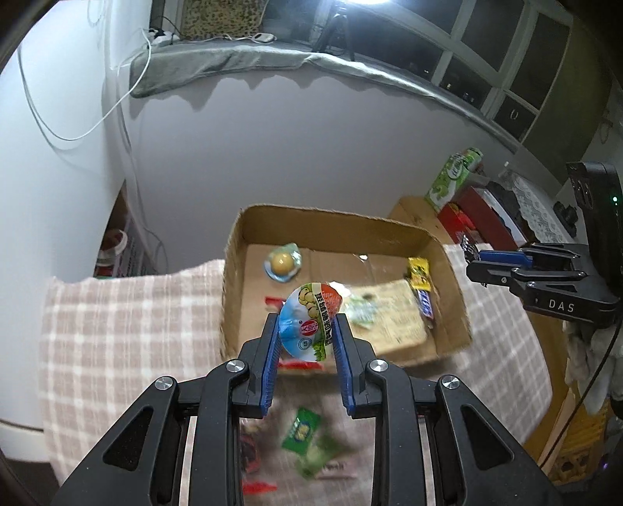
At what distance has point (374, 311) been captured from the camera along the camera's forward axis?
0.762 ft

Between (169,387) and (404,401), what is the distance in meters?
0.074

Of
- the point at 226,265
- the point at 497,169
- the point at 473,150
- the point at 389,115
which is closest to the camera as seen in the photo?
the point at 226,265

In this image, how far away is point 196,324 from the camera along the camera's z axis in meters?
0.221

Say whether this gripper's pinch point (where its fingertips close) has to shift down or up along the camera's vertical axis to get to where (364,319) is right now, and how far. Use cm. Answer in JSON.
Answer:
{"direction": "down", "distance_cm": 2.5}

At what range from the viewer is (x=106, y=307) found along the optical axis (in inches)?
7.75

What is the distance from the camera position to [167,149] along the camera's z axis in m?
0.484

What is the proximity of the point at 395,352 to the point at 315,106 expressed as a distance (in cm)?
56.1

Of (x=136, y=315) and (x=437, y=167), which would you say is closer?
(x=136, y=315)

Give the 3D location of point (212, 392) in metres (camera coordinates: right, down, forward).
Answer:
(-0.029, 0.042, 0.062)

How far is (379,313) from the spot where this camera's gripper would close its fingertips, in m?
0.125

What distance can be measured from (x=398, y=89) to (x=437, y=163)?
37.5cm

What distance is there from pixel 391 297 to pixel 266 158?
1.700ft

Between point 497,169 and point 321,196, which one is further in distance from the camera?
point 497,169

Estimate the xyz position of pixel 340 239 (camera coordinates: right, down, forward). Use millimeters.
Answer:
(41, -25, 296)

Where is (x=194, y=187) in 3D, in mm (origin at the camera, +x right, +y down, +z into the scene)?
(-320, -204, 607)

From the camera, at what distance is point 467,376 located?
24.3cm

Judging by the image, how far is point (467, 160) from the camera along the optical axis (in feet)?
2.293

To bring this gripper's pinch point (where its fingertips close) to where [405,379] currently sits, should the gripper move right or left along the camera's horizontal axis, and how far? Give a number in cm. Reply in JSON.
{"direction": "right", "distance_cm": 3.3}

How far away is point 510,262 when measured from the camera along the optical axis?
0.159 m

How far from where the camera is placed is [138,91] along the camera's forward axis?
325 mm

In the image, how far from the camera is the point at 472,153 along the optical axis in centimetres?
69.4

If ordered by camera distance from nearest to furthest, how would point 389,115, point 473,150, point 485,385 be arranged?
1. point 485,385
2. point 389,115
3. point 473,150

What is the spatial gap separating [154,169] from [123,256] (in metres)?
0.254

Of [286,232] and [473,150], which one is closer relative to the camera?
[286,232]

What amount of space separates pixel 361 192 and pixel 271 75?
0.511 meters

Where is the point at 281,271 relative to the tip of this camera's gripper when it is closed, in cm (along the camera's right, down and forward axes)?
(-2.8, -2.1, 12.9)
